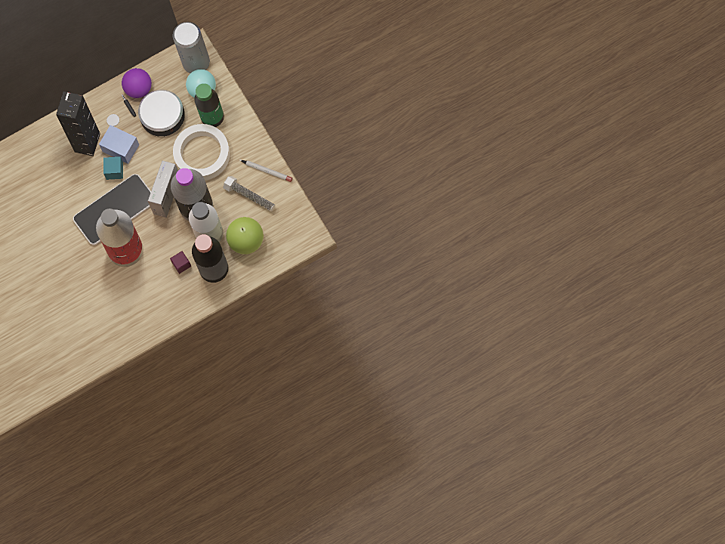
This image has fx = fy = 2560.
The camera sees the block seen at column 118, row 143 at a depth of 4.8 m.
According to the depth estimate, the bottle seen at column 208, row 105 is 4.7 m from the camera.
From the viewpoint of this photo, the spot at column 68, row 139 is 4.8 m away.
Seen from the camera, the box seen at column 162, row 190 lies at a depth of 4.7 m.
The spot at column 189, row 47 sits 4.8 m from the camera.
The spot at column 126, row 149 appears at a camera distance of 4.8 m.
